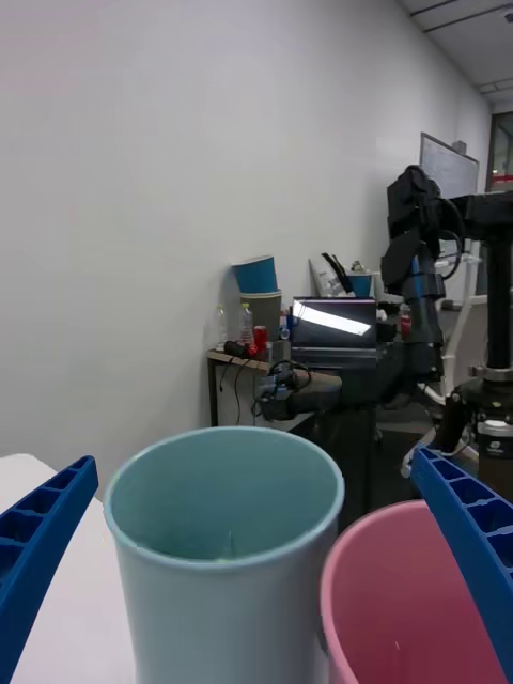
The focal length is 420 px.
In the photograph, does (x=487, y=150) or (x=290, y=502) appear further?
(x=487, y=150)

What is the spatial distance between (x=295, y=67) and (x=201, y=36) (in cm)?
69.2

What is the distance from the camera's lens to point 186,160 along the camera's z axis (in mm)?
1644

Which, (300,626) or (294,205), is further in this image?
(294,205)

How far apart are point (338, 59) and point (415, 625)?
2.928m

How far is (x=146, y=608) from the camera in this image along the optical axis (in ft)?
0.790

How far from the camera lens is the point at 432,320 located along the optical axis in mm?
481

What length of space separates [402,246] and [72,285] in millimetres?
1124

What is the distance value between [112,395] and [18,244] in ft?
1.920

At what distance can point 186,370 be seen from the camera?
5.775ft

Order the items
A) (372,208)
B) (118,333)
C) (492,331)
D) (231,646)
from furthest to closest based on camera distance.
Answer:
(372,208), (118,333), (492,331), (231,646)

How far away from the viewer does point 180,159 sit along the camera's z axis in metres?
1.619

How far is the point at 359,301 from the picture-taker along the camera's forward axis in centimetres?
179.4

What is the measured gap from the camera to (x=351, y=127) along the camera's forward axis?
8.737 ft

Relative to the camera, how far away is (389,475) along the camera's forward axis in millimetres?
2173

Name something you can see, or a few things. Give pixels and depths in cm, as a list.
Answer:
- light blue bin (224,534): 37.7 cm

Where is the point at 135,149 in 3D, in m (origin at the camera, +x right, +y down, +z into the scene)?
(-0.413, -0.688, 1.459)

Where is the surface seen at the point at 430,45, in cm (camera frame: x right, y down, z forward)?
(155.0, -262.8, 362.4)
